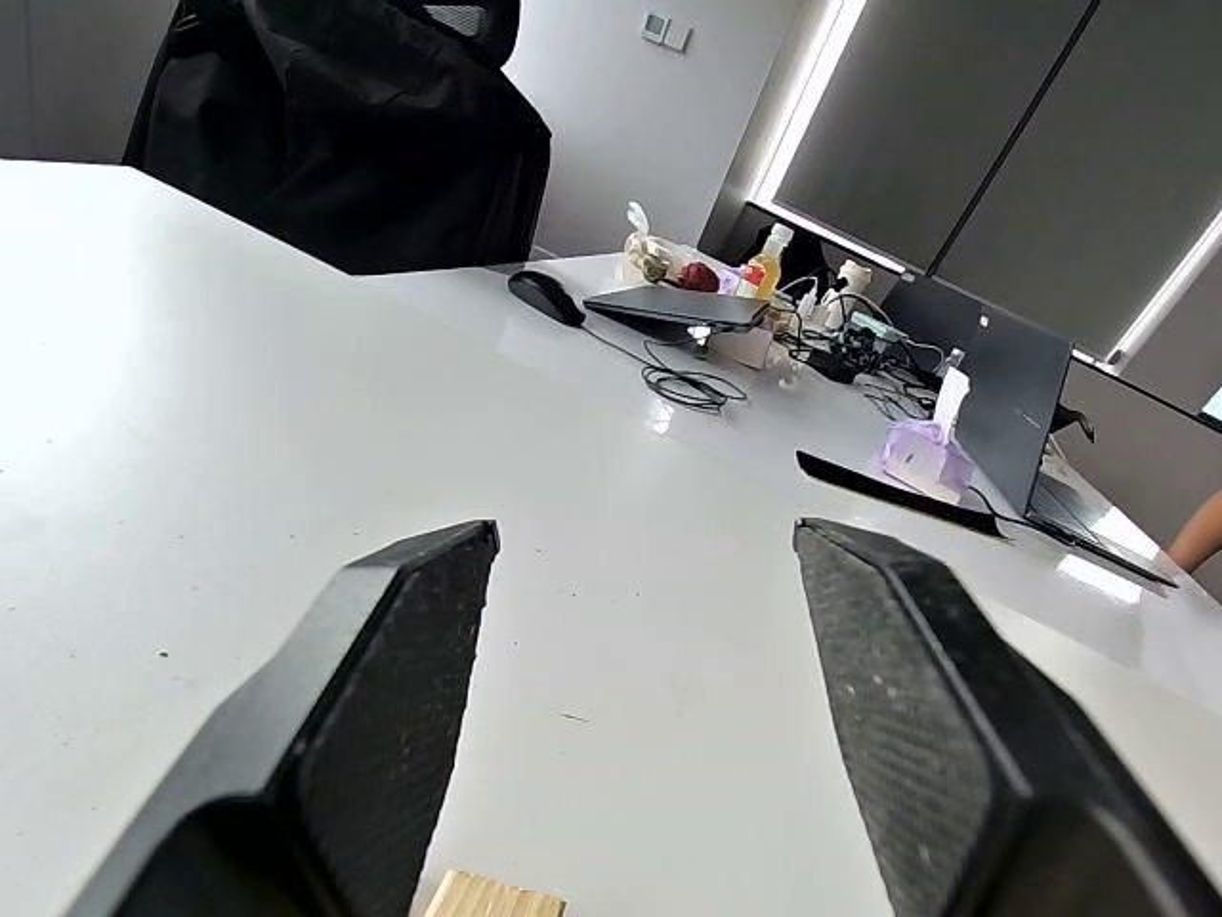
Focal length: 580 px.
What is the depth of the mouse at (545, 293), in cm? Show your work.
Physical span ≈ 10.4 cm
Edge pixels: (514, 274), (585, 318)
Span in the image = √((585 − 514)² + (318 − 274)²) = 84 px
Depth = focal length × physical span ÷ span in the image = 580 × 10.4 ÷ 84 = 71.8 cm
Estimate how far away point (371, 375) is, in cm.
41.5
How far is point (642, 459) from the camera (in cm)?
48.1
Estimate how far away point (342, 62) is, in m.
0.662
